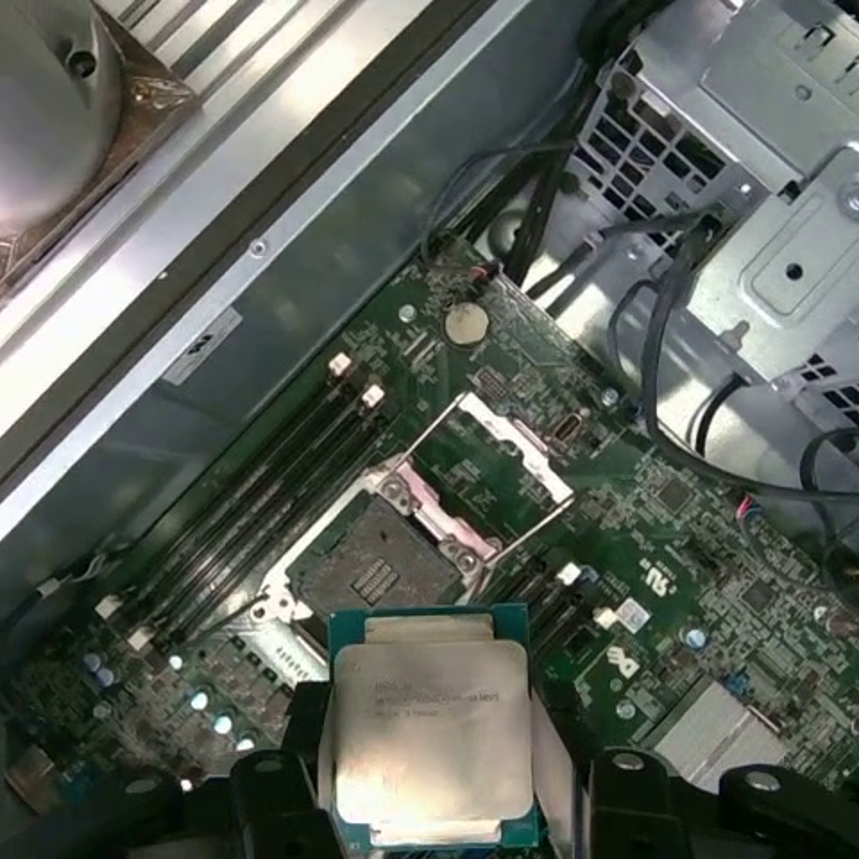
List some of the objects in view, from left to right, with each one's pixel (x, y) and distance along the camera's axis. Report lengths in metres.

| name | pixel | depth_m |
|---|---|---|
| metal CPU socket | [433, 738] | 0.153 |
| black cable | [433, 217] | 0.298 |
| black RAM slot | [503, 589] | 0.316 |
| black RAM slot | [546, 609] | 0.315 |
| black RAM slot | [555, 632] | 0.312 |
| black cable | [605, 34] | 0.274 |
| black cable | [612, 346] | 0.336 |
| black cable | [675, 222] | 0.304 |
| black cable | [734, 383] | 0.330 |
| black cable | [748, 537] | 0.308 |

